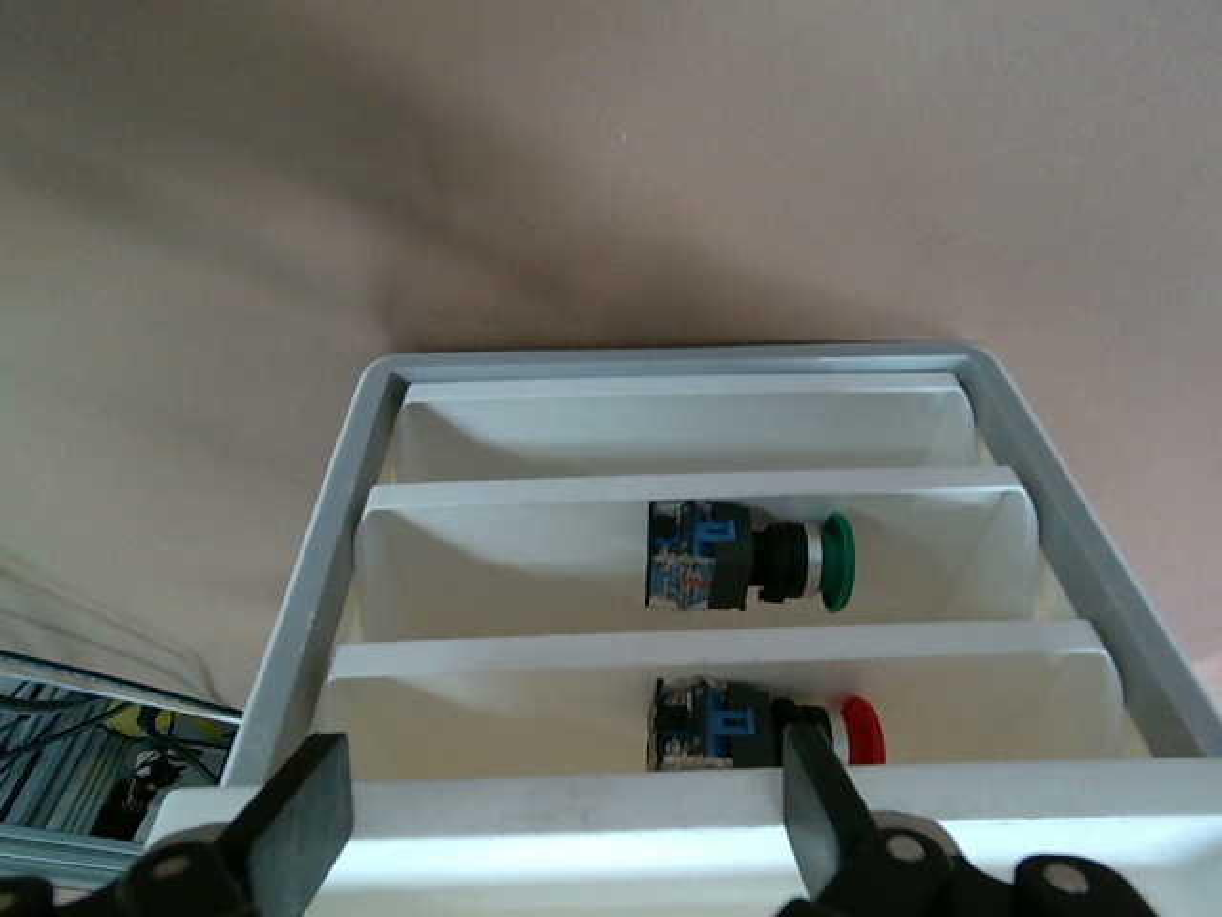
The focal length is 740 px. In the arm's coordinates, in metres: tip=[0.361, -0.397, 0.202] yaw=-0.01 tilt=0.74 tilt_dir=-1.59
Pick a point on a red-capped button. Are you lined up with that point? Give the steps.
Red-capped button: pixel (766, 730)
Where the gripper would land if lowered vertically: (590, 245)
Error right in the image ≈ 0.059 m
Error up in the image ≈ -0.077 m
Image right, in the arm's axes = (cos(yaw), sin(yaw)) = (cos(-0.01), sin(-0.01)) = (1.000, -0.010)
Image up, in the arm's axes = (-sin(yaw), cos(yaw)) = (0.010, 1.000)
Move = error right × image right + error up × image up = 0.059 × (1.000, -0.010) + (-0.077) × (0.010, 1.000) = (0.058, -0.078) m
Goal = tip + move = (0.361, -0.397) + (0.058, -0.078) = (0.419, -0.475) m
Distance to move = √(0.058² + (-0.078)²) = 0.097 m
Lined up (within 0.02 m)? 0.097 ≥ 0.02, so no
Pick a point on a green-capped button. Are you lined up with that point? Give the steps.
Green-capped button: pixel (749, 560)
Where the gripper would land if lowered vertically: (590, 245)
Error right in the image ≈ 0.058 m
Error up in the image ≈ -0.062 m
Image right, in the arm's axes = (cos(yaw), sin(yaw)) = (cos(-0.01), sin(-0.01)) = (1.000, -0.010)
Image up, in the arm's axes = (-sin(yaw), cos(yaw)) = (0.010, 1.000)
Move = error right × image right + error up × image up = 0.058 × (1.000, -0.010) + (-0.062) × (0.010, 1.000) = (0.057, -0.063) m
Goal = tip + move = (0.361, -0.397) + (0.057, -0.063) = (0.418, -0.460) m
Distance to move = √(0.057² + (-0.063)²) = 0.085 m
Lined up (within 0.02 m)? 0.085 ≥ 0.02, so no
